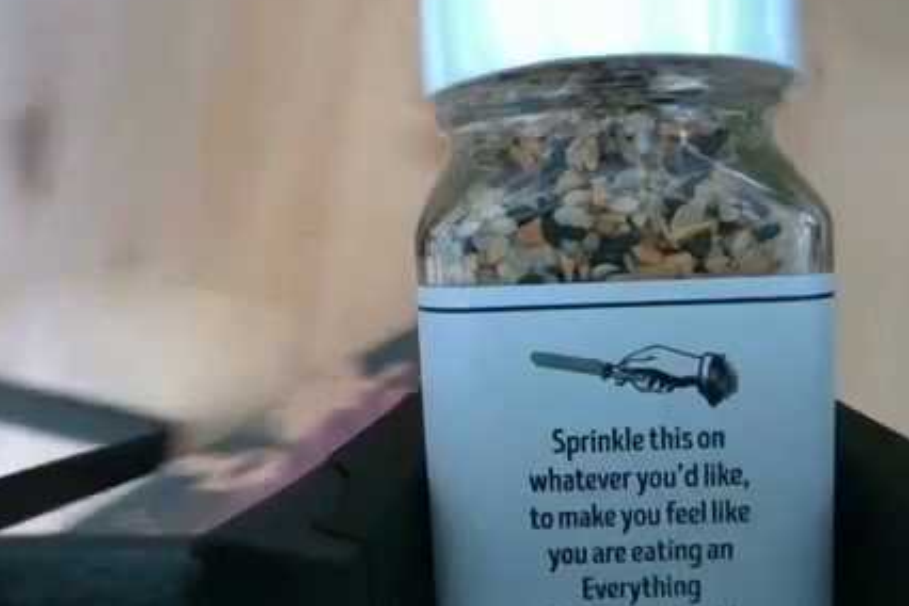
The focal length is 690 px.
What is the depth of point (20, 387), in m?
0.199
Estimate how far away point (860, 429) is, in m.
0.082
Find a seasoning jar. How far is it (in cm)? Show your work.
Position in the image: (626, 242)
Edges: (419, 296), (831, 296)
Span in pixels = 831 − 419 = 412 px
True span ≈ 4.2 cm
Distance from the camera = focal length × true span / span in pixels = 690 × 4.2 / 412 = 7.0 cm
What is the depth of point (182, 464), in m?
0.187
